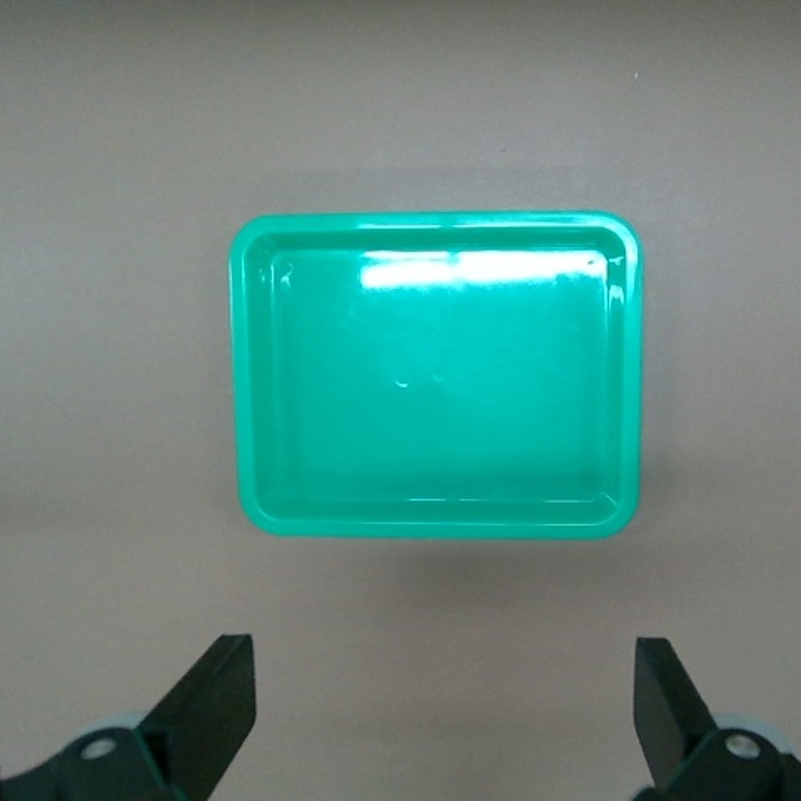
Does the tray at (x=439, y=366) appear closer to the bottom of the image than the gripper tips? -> No
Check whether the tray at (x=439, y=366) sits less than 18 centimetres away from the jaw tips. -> No
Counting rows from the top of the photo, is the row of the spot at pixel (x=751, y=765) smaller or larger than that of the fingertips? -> Larger
